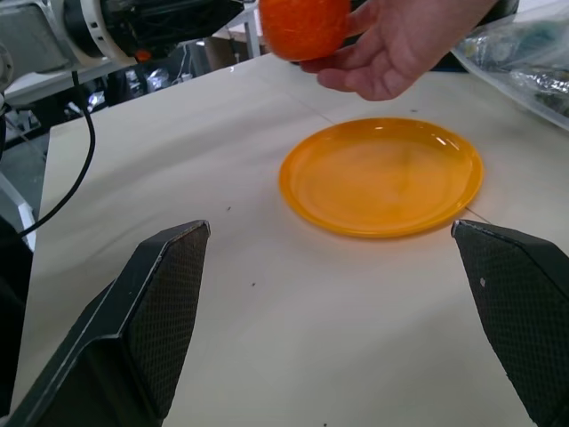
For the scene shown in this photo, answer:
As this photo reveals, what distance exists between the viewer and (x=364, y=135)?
0.43 metres

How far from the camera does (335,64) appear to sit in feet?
0.96

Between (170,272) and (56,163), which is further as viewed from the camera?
(56,163)

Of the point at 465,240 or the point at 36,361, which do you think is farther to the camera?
the point at 36,361

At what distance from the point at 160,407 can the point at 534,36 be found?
23.35 inches

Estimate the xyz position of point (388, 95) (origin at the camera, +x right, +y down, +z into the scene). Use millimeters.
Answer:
(85, -91, 273)

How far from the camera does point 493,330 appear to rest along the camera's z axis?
0.274ft

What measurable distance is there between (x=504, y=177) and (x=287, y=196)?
0.21 meters

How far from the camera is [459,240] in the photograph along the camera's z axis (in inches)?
4.02

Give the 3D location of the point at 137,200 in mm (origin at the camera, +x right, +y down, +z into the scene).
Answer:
(-170, -14, 419)

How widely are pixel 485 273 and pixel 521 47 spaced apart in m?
0.50

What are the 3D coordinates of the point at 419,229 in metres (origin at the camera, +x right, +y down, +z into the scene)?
(0.115, 0.014, 0.290)

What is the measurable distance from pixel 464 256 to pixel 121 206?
39.8 cm

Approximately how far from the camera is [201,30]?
10.67 inches

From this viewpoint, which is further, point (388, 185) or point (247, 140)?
point (247, 140)

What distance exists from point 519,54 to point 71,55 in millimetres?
513

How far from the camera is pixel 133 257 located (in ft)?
0.24

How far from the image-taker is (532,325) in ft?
0.23

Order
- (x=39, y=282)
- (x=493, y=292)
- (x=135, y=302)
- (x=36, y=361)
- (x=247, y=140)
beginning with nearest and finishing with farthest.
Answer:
(x=135, y=302) → (x=493, y=292) → (x=36, y=361) → (x=39, y=282) → (x=247, y=140)

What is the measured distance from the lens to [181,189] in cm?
42.1

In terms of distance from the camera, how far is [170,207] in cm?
39.5

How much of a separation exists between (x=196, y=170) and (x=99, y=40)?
0.634 feet

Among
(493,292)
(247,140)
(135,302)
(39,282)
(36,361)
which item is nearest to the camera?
(135,302)
